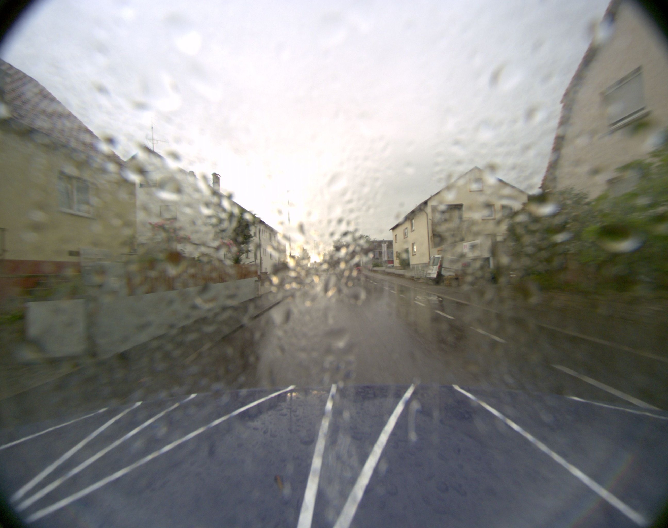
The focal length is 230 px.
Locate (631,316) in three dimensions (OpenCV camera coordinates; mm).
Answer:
(6257, 1046, 4965)

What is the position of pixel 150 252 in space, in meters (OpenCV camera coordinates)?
(-9.49, -0.70, 12.01)

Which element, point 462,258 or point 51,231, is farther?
point 462,258

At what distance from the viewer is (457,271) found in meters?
13.4

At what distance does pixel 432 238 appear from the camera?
22.3 meters

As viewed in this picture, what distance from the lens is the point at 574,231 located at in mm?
6989

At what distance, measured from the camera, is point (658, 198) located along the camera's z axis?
13.9 feet

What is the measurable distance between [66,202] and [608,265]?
16814 millimetres

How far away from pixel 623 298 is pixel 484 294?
16.6 feet

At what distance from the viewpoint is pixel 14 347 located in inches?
152

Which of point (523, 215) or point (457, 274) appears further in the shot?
point (457, 274)

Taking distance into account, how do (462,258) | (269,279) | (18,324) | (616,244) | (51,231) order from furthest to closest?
(269,279)
(462,258)
(51,231)
(616,244)
(18,324)

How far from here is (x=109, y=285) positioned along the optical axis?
163 inches

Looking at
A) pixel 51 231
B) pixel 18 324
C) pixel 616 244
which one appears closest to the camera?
pixel 18 324

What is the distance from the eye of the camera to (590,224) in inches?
243

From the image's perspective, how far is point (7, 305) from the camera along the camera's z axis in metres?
5.25

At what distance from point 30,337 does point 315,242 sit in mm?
56846

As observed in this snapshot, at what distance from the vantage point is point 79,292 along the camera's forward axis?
188 inches

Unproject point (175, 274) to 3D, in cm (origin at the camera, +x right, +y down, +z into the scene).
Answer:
(-400, 20, 586)

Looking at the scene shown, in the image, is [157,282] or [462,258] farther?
[462,258]

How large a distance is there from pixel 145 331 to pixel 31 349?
146 cm

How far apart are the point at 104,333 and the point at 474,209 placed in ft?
85.7

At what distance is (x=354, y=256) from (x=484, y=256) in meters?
46.3
